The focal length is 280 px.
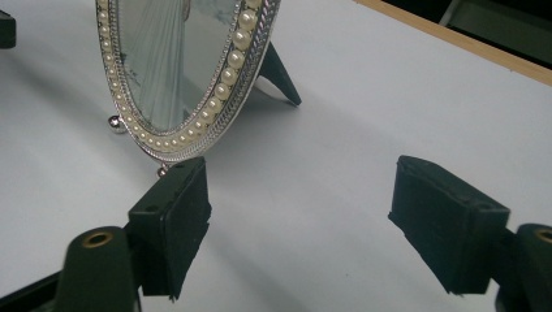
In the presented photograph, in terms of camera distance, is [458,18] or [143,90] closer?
[143,90]

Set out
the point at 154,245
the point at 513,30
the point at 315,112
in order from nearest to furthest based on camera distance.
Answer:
the point at 154,245 → the point at 315,112 → the point at 513,30

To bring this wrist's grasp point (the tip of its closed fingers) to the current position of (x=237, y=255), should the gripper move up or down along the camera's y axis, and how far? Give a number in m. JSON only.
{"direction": "down", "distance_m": 0.046}

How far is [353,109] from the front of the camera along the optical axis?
23.7 centimetres

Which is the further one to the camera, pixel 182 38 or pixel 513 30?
pixel 513 30

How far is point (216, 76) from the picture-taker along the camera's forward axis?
122mm

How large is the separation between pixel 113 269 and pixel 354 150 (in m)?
0.179

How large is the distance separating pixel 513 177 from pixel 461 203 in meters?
0.199

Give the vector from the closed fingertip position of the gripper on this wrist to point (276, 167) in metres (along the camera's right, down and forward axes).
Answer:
(-0.008, 0.001, 0.075)

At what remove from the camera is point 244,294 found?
13.7 cm

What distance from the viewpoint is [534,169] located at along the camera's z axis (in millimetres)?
224

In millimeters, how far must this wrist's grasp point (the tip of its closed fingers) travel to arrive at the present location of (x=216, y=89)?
51

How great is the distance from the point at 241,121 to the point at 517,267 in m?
0.175

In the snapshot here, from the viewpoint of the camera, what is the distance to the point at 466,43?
0.392 meters

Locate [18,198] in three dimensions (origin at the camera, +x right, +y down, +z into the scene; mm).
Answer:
(-138, 23, 151)

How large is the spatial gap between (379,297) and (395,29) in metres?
0.317

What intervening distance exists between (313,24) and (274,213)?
0.799 feet

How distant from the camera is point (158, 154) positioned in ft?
0.530

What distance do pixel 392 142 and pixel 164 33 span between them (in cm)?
17.3

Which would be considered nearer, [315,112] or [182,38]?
[182,38]

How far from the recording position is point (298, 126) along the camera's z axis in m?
0.215

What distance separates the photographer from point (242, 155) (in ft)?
0.623

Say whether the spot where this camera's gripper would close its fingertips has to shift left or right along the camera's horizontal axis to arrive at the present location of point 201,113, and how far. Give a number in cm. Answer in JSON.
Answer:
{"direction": "left", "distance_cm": 4.4}

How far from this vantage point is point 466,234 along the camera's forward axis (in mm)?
68

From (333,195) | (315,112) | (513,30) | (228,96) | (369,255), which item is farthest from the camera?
(513,30)

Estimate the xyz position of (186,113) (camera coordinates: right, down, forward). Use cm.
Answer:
(-4.5, -2.1, 14.4)

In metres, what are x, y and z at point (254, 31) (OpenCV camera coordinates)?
(-0.008, -0.047, 0.107)
